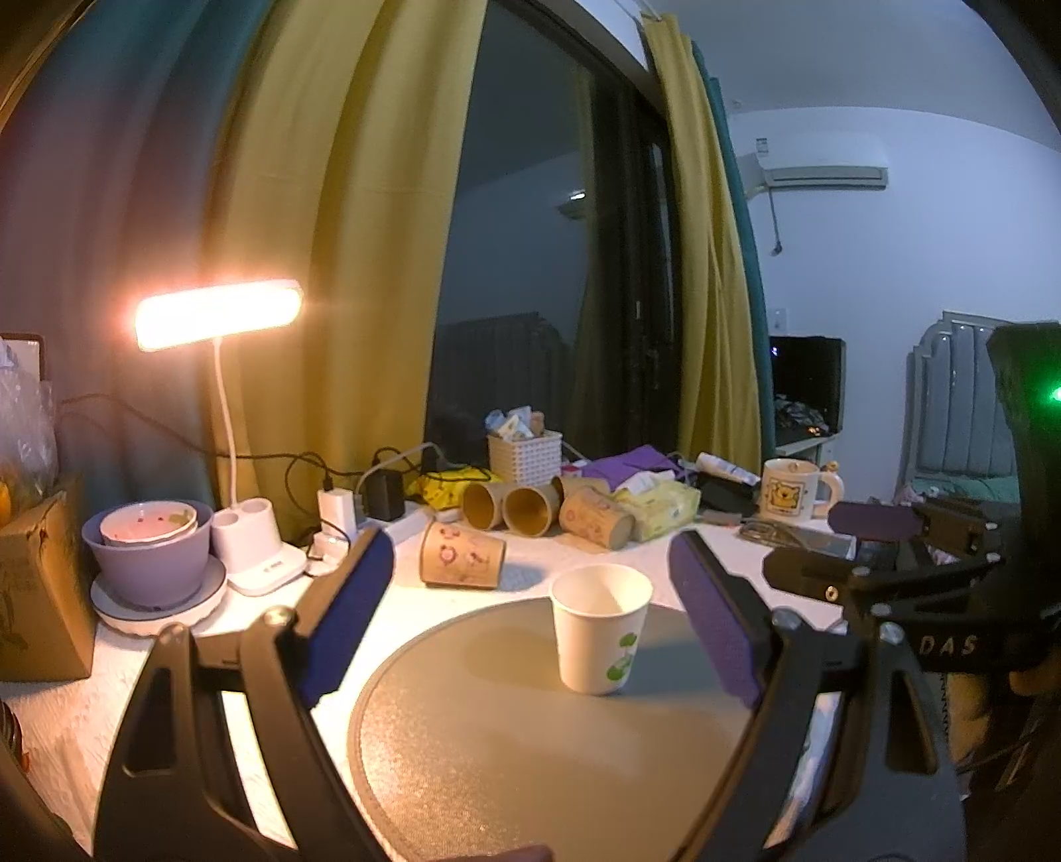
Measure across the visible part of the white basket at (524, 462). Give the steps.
Actual size ≈ 12.0 cm
Edge pixels: (490, 461), (561, 456)
Apparent size = sqrt((561 - 490)^2 + (461 - 456)^2) = 71 px
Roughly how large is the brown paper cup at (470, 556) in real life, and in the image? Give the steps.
Actual size ≈ 8.6 cm
Edge pixels: (420, 551), (503, 560)
Apparent size = sqrt((503 - 420)^2 + (560 - 551)^2) = 83 px
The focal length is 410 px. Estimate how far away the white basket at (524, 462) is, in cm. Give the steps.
Distance from the camera = focal length * actual size / apparent size = 410 * 12.0 / 71 = 69.3 cm
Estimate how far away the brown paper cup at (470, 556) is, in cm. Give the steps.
Distance from the camera = focal length * actual size / apparent size = 410 * 8.6 / 83 = 42.5 cm
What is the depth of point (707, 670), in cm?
25.7
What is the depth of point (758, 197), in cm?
178.3
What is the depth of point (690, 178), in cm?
107.4
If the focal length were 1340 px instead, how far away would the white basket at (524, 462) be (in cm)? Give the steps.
Distance from the camera = focal length * actual size / apparent size = 1340 * 12.0 / 71 = 226.5 cm
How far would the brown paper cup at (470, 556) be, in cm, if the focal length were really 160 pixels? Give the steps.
Distance from the camera = focal length * actual size / apparent size = 160 * 8.6 / 83 = 16.6 cm
